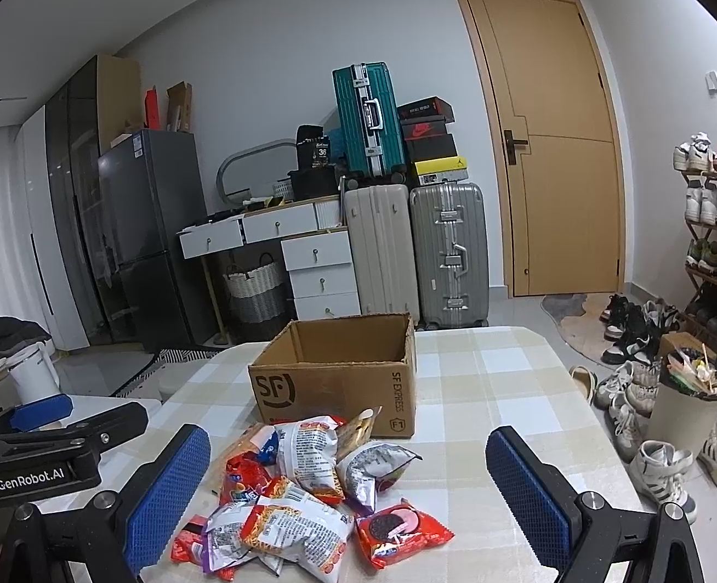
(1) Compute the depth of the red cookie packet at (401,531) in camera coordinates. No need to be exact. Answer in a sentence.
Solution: From where the picture was taken, the red cookie packet at (401,531) is about 11in away.
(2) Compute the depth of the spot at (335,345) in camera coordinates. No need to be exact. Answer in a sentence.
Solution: From where the picture was taken, the spot at (335,345) is about 23in away.
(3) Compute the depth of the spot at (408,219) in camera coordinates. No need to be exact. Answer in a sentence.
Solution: From where the picture was taken, the spot at (408,219) is about 71in away.
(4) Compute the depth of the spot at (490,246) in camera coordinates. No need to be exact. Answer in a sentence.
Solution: From where the picture was taken, the spot at (490,246) is about 96in away.
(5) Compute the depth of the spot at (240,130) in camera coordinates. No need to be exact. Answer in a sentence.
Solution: From where the picture was taken, the spot at (240,130) is about 95in away.
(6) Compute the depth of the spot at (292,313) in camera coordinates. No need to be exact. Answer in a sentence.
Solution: From where the picture was taken, the spot at (292,313) is about 91in away.
